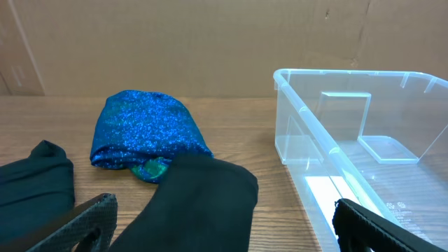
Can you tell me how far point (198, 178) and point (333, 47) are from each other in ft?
1.685

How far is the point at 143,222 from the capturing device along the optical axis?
22.5cm

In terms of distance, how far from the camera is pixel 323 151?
208 mm

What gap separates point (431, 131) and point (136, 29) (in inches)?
24.54

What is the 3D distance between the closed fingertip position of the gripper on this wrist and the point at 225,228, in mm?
144

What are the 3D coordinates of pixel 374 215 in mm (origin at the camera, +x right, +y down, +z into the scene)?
(49, 29, 74)

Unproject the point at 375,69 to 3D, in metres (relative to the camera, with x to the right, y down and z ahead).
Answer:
(0.409, -0.155, 0.614)

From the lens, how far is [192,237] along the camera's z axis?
20.9 centimetres

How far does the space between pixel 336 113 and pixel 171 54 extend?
0.400 meters

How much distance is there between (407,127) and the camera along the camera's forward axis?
42.4 cm

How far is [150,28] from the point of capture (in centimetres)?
53.2

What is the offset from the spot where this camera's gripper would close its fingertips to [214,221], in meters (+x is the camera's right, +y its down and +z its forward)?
(-0.010, 0.060, 0.132)

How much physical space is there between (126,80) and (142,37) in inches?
4.84

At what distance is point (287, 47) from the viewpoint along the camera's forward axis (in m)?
0.573

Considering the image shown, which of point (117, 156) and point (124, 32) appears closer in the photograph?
point (117, 156)

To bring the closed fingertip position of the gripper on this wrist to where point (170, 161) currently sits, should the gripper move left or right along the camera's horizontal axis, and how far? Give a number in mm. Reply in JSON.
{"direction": "left", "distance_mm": 78}

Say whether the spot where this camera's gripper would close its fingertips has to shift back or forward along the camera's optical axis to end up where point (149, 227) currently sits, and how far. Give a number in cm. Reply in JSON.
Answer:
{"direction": "forward", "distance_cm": 12.4}

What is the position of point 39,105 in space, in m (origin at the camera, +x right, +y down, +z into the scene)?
(-0.456, -0.054, 0.554)

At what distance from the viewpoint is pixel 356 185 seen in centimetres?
16.4

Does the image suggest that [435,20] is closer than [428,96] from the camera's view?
No

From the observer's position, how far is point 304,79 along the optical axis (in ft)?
1.281

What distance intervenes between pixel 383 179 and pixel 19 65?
81.9 cm

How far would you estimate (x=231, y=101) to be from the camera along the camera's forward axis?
1.983ft

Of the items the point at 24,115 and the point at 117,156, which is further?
the point at 24,115

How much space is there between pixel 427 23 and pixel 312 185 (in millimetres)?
603

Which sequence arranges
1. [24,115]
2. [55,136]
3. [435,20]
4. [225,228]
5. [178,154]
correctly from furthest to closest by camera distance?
[435,20]
[24,115]
[55,136]
[178,154]
[225,228]

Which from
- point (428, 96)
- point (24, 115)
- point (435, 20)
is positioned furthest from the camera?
point (435, 20)
